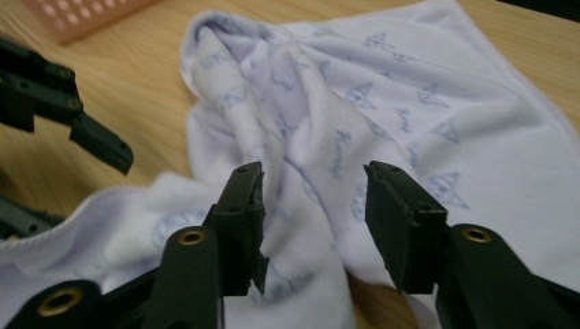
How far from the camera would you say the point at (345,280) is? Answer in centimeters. 17 cm
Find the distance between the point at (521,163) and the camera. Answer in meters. 0.22 m
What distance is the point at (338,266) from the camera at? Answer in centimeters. 17 cm
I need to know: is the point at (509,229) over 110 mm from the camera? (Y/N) Y
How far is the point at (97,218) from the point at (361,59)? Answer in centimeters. 26 cm
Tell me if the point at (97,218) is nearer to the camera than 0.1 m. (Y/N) N
